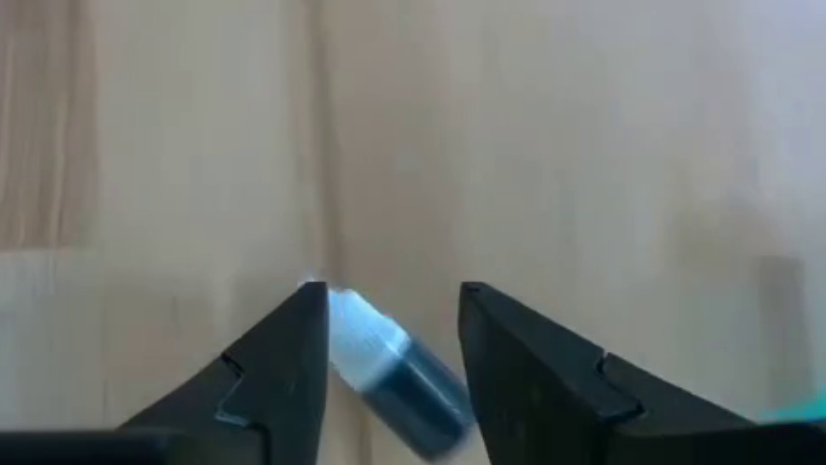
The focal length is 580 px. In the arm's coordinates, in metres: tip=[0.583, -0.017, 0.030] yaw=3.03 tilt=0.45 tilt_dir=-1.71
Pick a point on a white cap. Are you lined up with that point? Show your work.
White cap: at (361, 337)
Where the gripper would land: (394, 305)
Offset right in the picture: about -0.008 m
Offset up in the picture: about -0.006 m
Picture right, in the arm's axes = (cos(yaw), sin(yaw)) = (cos(3.03), sin(3.03)) = (-0.994, 0.111)
Picture up, in the arm's axes = (-sin(yaw), cos(yaw)) = (-0.111, -0.994)
Move = offset right * picture right + offset up * picture up = -0.008 * (-0.994, 0.111) + (-0.006) * (-0.111, -0.994) = (0.009, 0.005) m
Target = tip + move = (0.583, -0.017) + (0.009, 0.005) = (0.592, -0.012) m
Length of the move = sqrt(0.009^2 + 0.005^2) = 0.010 m
Lined up (within 0.02 m)? 0.010 < 0.02, so yes
